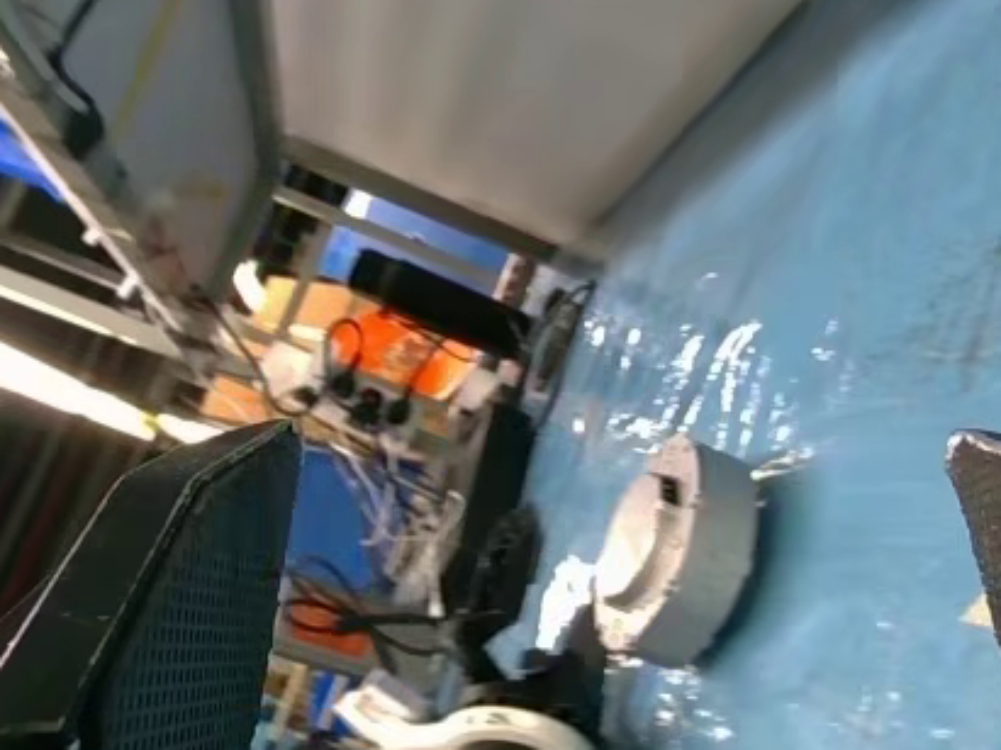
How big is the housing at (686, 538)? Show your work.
True span ≈ 9.0 cm
Opposite edges: (629, 662), (725, 454)
Span in the image = √((725 − 629)² + (662 − 454)²) = 229 px
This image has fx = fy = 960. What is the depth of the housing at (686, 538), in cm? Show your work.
Depth = focal length × true span ÷ span in the image = 960 × 9.0 ÷ 229 = 37.7 cm
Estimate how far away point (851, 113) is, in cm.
47.0
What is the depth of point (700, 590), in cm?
35.9
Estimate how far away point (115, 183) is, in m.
0.654
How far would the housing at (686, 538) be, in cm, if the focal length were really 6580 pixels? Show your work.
Depth = focal length × true span ÷ span in the image = 6580 × 9.0 ÷ 229 = 258.6 cm
